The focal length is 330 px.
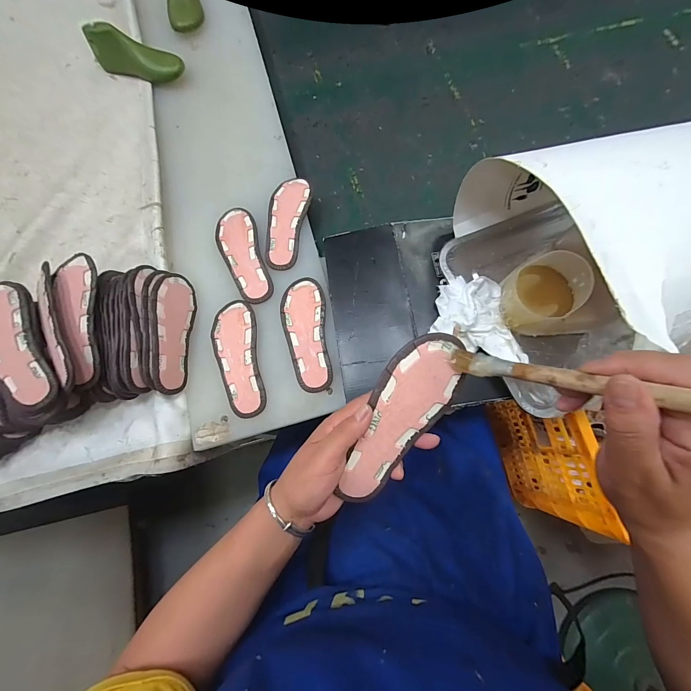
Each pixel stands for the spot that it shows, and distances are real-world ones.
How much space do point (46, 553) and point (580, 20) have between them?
5.685 ft

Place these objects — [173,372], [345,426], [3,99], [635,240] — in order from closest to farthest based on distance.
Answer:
[345,426] → [635,240] → [173,372] → [3,99]

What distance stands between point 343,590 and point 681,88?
3.845 ft

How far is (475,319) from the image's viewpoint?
45.7cm

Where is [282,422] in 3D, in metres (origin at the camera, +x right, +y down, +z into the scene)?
(-0.091, 0.111, 0.467)

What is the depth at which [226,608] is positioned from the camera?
11.11 inches

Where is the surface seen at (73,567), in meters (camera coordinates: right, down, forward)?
(-0.677, 0.552, 0.812)

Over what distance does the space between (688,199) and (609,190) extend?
79mm

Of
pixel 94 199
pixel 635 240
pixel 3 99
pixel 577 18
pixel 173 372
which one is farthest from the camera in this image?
pixel 577 18

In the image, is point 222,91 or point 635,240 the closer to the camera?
point 635,240

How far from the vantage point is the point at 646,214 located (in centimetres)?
32.5

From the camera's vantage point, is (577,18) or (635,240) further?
(577,18)

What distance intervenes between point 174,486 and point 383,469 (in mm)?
1108

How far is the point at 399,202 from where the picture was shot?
618 millimetres

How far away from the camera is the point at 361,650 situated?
0.715 ft

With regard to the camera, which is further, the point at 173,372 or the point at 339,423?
the point at 173,372

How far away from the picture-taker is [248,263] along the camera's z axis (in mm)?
527

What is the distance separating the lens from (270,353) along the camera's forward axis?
0.488m

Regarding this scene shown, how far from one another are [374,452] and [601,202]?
33.4 centimetres

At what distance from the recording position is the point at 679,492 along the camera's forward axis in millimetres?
170

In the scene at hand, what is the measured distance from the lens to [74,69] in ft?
2.174

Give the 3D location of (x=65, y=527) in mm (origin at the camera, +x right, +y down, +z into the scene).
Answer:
(-666, 433, 778)

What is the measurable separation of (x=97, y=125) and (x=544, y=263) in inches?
32.17
